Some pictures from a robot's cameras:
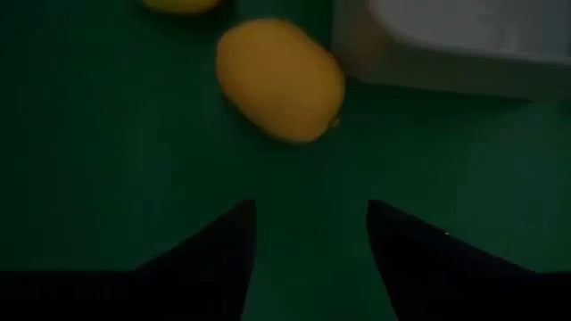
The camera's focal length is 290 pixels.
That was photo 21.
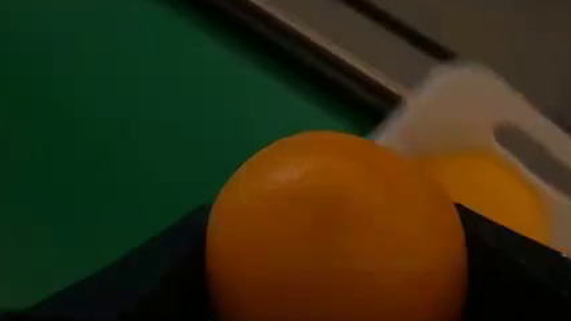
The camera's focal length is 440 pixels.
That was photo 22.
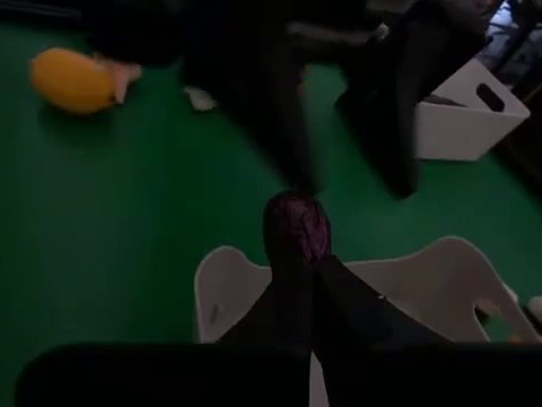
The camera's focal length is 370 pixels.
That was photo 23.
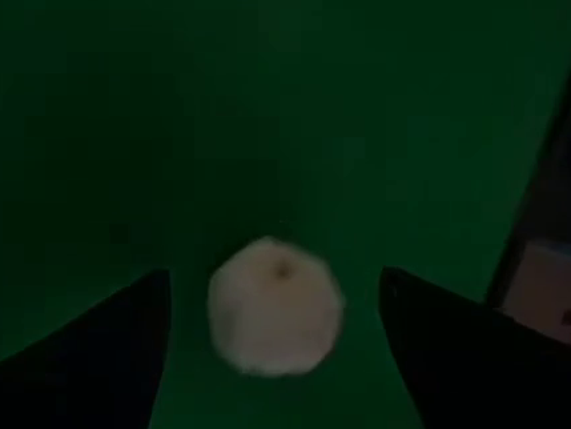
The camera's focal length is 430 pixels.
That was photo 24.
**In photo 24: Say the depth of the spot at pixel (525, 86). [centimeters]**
About 19.1 centimeters

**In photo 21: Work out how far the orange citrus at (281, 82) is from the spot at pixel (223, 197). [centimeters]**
About 7.7 centimeters

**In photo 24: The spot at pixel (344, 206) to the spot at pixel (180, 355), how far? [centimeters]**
About 8.2 centimeters

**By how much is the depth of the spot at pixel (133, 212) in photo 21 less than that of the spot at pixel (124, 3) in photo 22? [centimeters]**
11.5 centimeters

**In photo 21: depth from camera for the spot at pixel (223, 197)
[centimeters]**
About 17.5 centimeters

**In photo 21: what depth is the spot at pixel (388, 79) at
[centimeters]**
About 17.7 centimeters

